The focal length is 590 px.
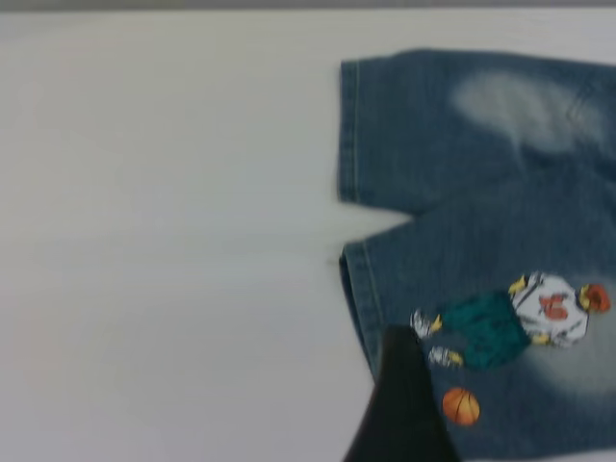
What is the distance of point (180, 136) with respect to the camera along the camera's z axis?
581 millimetres

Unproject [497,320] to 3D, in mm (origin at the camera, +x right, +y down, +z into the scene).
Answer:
(147, 66, 477)

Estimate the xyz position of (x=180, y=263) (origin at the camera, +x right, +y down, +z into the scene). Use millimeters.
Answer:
(-115, 21, 507)

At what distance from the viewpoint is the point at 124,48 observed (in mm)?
637

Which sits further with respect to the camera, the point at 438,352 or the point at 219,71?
the point at 219,71

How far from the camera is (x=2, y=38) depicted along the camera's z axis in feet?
2.08

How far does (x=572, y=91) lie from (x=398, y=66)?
187mm

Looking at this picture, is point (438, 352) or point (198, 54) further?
point (198, 54)

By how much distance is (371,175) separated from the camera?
55.8cm

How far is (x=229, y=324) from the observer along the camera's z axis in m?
0.48

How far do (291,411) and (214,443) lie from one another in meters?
0.06

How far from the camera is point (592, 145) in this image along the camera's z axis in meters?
0.59

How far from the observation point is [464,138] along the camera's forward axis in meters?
0.59

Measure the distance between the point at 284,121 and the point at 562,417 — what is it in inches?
14.39

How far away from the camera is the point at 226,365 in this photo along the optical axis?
461 mm

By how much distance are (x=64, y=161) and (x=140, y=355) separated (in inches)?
8.38

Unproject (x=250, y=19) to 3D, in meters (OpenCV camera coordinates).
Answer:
(-0.073, -0.250, 0.676)

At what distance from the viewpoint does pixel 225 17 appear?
674 mm

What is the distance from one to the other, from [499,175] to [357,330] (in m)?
0.21

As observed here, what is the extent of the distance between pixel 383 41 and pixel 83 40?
32.8cm
